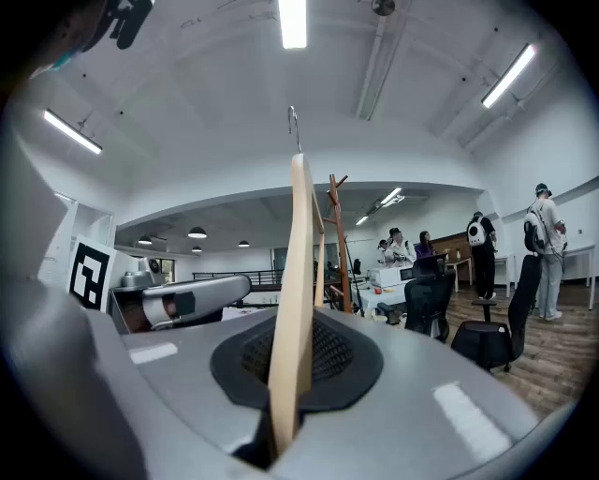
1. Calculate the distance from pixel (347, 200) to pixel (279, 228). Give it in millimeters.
roughly 3021 millimeters
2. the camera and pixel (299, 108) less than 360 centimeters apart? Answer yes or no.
yes
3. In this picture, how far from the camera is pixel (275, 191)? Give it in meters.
1.700 meters, roughly.
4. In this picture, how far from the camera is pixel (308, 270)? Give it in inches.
Somewhere near 3.8 inches.
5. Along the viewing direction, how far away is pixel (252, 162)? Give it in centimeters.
It's about 169.5 centimeters away.
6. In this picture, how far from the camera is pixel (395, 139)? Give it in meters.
1.732 meters, roughly.
